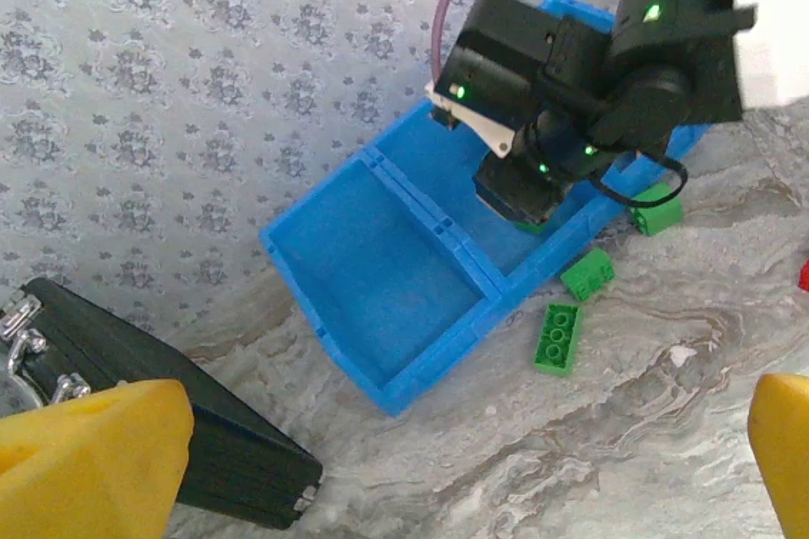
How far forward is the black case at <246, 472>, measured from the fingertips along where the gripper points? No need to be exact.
24 centimeters.
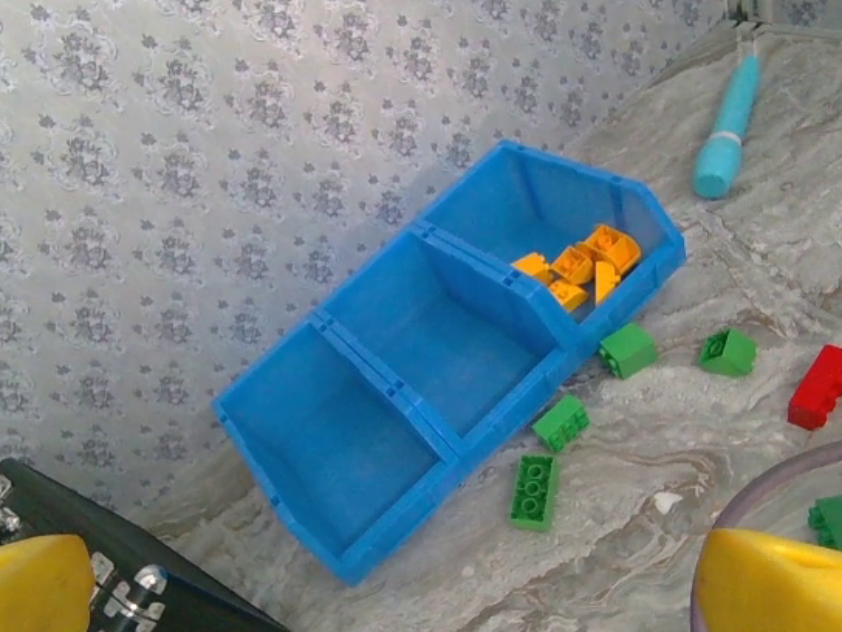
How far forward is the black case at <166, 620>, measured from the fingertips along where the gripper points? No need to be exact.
23 centimeters.
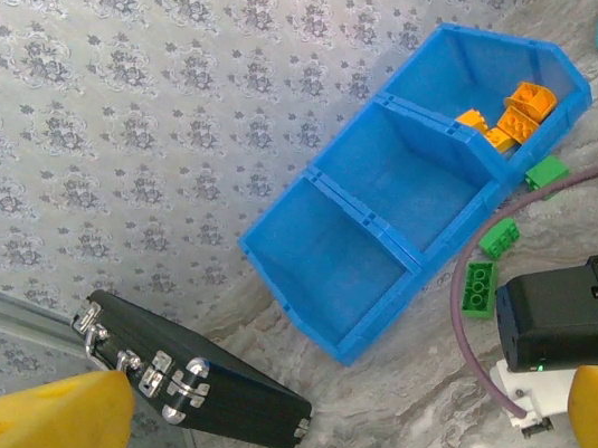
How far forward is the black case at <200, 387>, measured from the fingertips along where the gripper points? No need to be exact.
24 centimeters.
